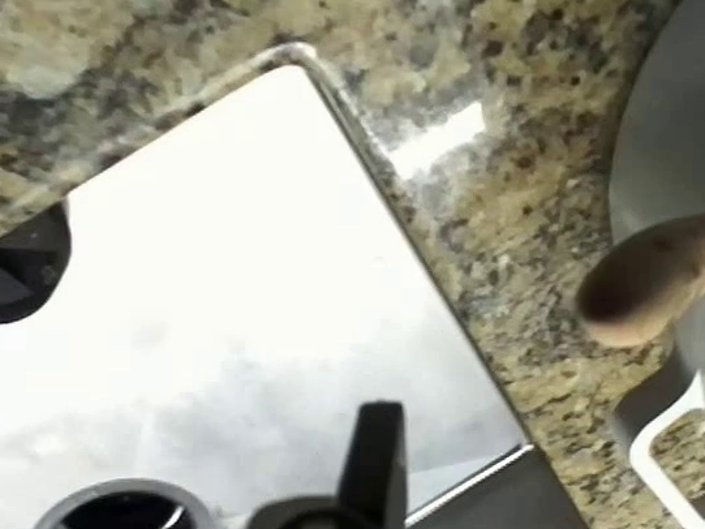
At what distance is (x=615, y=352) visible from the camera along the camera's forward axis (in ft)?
1.410

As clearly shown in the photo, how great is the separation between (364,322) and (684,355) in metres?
0.285

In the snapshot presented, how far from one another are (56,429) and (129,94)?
11.91 inches

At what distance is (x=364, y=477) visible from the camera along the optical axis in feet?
0.422

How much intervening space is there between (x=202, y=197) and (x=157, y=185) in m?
0.023

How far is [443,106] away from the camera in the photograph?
350mm

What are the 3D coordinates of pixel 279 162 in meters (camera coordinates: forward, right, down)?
(0.508, -0.036, -0.052)

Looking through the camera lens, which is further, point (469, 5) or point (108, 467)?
point (108, 467)

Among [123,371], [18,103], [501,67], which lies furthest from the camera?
[123,371]

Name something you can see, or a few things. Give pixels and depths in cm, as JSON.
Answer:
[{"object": "steel sink", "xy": [197, 394], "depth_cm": 57.8}]

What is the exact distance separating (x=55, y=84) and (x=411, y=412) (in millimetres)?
362

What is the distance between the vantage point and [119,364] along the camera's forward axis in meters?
0.556

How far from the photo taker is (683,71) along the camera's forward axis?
0.323 m

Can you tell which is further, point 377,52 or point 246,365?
point 246,365

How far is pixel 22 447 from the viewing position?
571 mm

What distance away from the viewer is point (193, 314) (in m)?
0.548

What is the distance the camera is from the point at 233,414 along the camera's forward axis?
592 millimetres

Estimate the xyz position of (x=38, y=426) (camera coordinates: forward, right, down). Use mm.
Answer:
(566, -175, 93)
